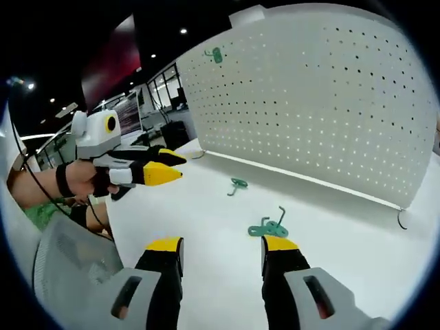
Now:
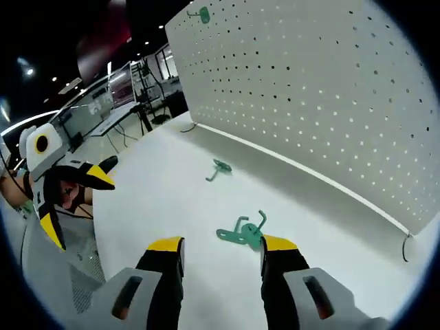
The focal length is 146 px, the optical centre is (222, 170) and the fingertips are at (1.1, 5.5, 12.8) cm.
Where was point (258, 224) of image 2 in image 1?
[279, 219]
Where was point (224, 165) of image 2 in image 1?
[241, 182]
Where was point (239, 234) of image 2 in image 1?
[266, 227]
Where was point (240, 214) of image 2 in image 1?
[262, 216]
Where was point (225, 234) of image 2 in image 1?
[255, 230]
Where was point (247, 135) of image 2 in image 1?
[254, 157]
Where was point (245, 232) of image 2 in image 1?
[270, 226]
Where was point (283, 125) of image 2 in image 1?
[284, 146]
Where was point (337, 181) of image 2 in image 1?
[333, 182]
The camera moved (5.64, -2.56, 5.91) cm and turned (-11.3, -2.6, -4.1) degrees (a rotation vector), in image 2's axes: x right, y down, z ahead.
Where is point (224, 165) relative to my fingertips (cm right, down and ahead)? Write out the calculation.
Same point in image 1: (241, 182)
Lens distortion: small
Corrected for the turn = (241, 182) rotated by (11.3, 2.6, 4.1) degrees = (248, 155)
Shift in x = 248 - 224 = 24 px
Pixels from centre = 248 - 222 = 26 px
Depth = (focal length * move right - pixels from centre * move ahead) / shift = (146 * 5.64 - 26 * 5.91) / 24 = (823.44 - 153.66) / 24 = 669.78 / 24 = 27.9 cm
Right of the camera = (x - centre x) * depth / focal length = (224 - 222) * 27.9 / 146 = 0.4 cm
Down from the camera = (y - centre y) * depth / focal length = (165 - 170) * 27.9 / 146 = -1.0 cm
From the fingertips = (right, down, depth) - fingertips = (0.4, -1.0, 27.9) - (1.1, 5.5, 12.8) = (-0.7, -6.5, 15.1) cm
If I closed now, would that point be between the fingertips? no
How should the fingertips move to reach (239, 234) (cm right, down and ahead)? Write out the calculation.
Same point in image 1: (266, 227)
Lens distortion: too large to triangulate
Estimated depth ≈ 17.9 cm
Right of the camera ≈ 2.3 cm
Down from the camera ≈ 8.5 cm
From the fingertips = (right, down, depth) - fingertips = (2.3, 8.5, 17.9) - (1.1, 5.5, 12.8) = (1.2, 3.0, 5.1) cm
If I closed now, would that point be between the fingertips? no
